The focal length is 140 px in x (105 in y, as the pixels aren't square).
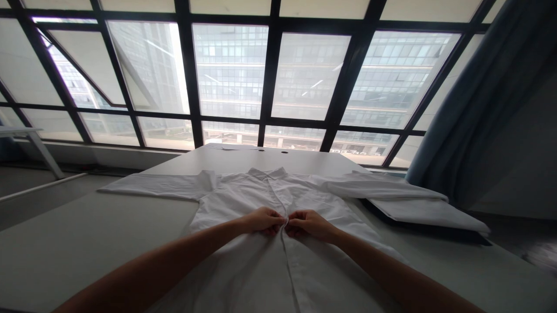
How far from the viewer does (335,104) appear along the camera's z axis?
1.63m

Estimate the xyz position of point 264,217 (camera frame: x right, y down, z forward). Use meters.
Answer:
(-0.034, 0.191, 0.323)

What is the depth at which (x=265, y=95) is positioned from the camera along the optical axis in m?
1.47

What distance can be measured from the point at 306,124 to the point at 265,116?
0.51m

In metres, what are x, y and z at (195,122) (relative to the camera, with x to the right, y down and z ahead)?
(-1.016, -0.560, 1.612)

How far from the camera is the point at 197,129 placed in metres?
1.67

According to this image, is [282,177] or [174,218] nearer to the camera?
[174,218]

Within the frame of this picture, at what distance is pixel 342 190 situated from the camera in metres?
0.59

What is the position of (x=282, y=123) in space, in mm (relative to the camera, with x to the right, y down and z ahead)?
(34, -508, 1622)

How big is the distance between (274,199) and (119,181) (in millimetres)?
616

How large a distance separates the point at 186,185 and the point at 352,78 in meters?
1.95

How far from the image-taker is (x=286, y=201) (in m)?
0.45

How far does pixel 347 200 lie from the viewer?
0.57 metres

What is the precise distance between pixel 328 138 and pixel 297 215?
1.61m

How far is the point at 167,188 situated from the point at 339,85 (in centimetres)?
189.1

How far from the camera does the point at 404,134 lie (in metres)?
1.99

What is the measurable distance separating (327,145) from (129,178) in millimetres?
1873

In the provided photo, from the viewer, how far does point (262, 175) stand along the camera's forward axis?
66.2 centimetres

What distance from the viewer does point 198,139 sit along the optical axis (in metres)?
1.76
